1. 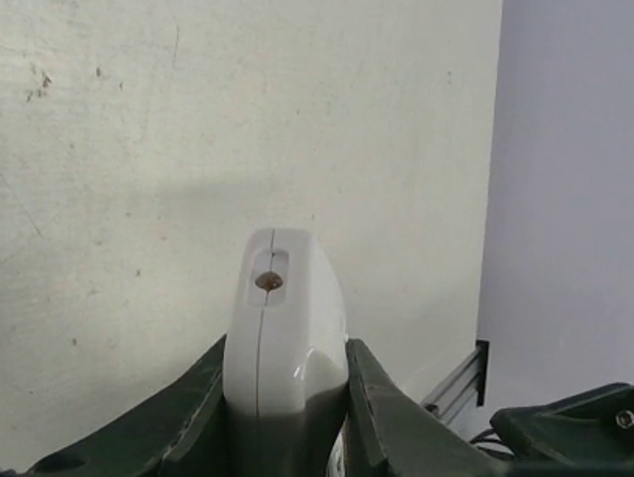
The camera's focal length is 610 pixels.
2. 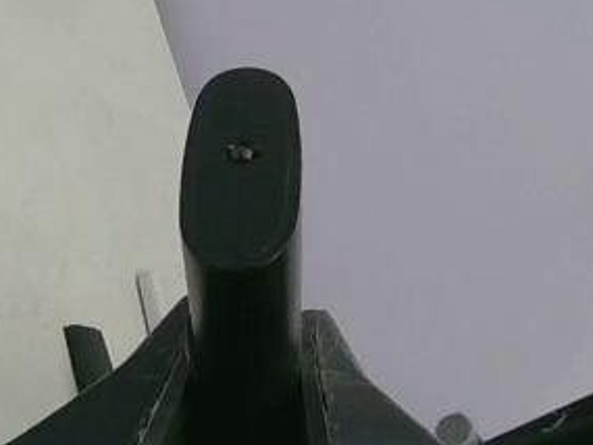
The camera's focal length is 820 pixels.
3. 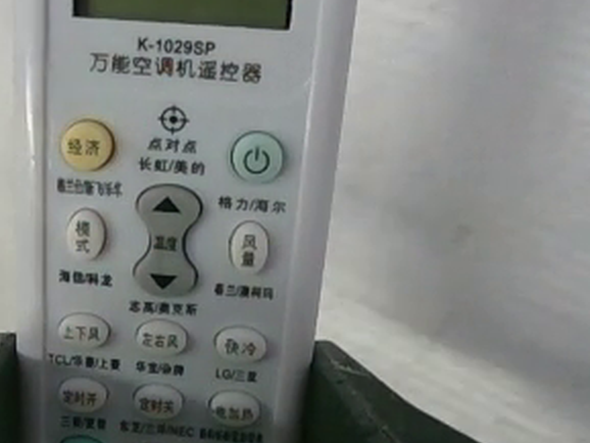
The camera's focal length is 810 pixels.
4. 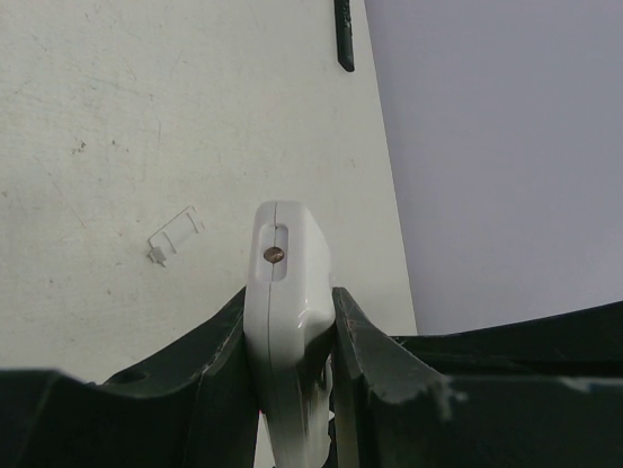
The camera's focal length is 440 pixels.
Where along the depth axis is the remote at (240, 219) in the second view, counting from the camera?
About 89 mm
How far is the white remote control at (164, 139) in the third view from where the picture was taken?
About 118 mm
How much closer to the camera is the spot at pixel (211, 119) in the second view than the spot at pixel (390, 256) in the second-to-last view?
112 mm
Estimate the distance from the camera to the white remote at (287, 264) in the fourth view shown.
About 107 mm
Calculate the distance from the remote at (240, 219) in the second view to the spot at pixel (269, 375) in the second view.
About 21 mm
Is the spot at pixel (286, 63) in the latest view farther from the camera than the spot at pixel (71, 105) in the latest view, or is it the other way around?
The spot at pixel (286, 63) in the latest view
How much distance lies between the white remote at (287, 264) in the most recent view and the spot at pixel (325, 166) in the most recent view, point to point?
About 486 mm
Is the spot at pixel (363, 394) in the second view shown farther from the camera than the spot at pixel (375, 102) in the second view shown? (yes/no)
No
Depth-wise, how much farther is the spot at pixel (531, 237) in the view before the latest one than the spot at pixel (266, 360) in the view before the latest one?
About 71 mm
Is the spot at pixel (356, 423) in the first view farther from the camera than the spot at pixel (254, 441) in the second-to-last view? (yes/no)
No
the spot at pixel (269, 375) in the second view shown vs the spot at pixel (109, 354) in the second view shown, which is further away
The spot at pixel (109, 354) in the second view shown
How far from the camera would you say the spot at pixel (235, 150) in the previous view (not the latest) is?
About 120 mm
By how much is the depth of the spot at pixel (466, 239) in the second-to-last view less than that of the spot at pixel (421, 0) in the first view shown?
303 mm
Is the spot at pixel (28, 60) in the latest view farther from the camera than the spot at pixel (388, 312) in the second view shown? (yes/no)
No
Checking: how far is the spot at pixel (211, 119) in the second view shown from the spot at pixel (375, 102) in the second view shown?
About 815 mm
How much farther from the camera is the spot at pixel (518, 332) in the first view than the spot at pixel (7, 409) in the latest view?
761 mm
